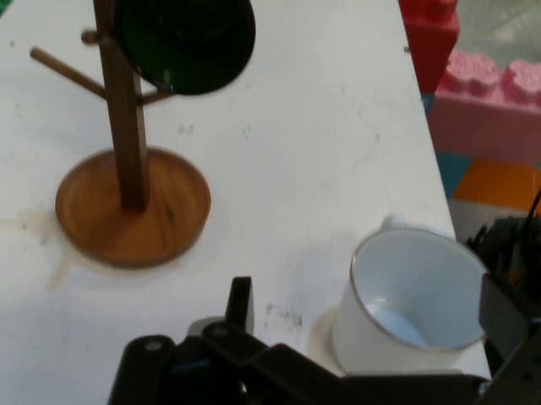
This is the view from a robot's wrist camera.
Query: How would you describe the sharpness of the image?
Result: The image is somewhat soft and grainy, although the main objects remain recognizable.
Query: Depth estimate for the mug tree near column 132, row 202, please.
Result: 49.3 cm.
Query: When you look at this picture and think about how far things are from the camera, which would you say is nearer, the point at column 520, row 95 or the point at column 176, row 317?
Result: The point at column 176, row 317.
Query: Can you tell if the point at column 89, row 19 is closer to the camera than the white mug near column 410, row 304?
Result: No.
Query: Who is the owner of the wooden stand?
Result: The photo does not show who owns the wooden stand, so it is not possible to tell.
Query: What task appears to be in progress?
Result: The gripper appears to be handling mugs, probably in order to hang them on the wooden stand.
